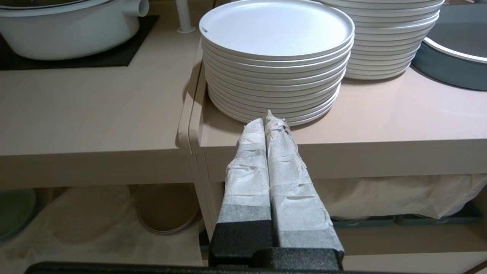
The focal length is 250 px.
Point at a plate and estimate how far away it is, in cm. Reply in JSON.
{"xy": [256, 35], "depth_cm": 35.6}
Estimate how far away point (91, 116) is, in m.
0.43
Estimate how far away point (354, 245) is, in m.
0.73
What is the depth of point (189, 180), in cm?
43.4
